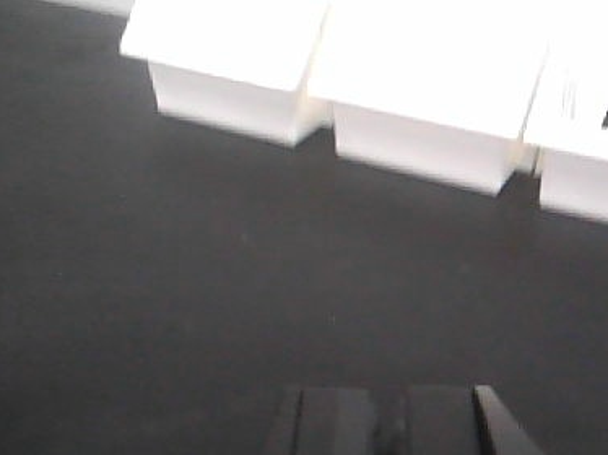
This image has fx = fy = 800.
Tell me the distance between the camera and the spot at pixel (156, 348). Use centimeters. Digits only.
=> 40.9
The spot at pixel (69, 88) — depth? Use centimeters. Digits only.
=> 71.9
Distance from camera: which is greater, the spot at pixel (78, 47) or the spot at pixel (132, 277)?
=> spot at pixel (78, 47)
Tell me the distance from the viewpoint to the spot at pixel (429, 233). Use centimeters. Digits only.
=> 50.5
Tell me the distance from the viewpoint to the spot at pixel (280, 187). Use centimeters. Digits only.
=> 56.1
